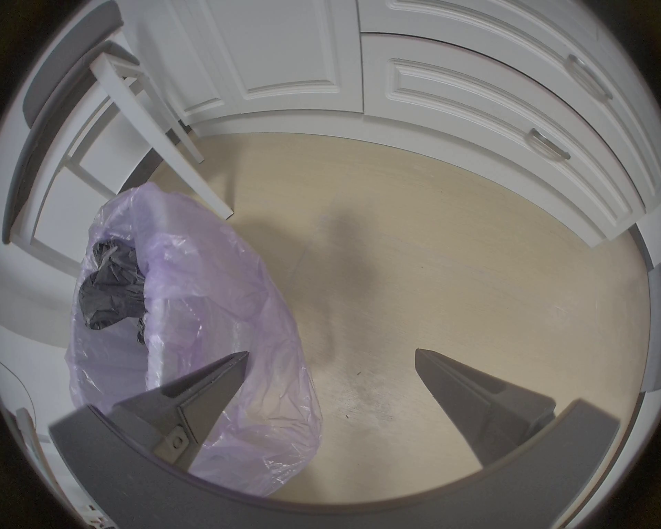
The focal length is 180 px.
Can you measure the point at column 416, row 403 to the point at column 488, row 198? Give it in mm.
436 mm

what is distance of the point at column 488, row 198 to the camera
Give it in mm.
308 mm

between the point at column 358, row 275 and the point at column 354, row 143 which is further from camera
The point at column 354, row 143

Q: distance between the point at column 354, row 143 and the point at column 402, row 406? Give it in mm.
571 mm

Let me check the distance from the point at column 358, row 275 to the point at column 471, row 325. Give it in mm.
210 mm

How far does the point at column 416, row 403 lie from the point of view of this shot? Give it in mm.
212 mm

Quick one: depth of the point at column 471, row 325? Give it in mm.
238 mm

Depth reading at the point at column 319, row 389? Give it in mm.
243 mm

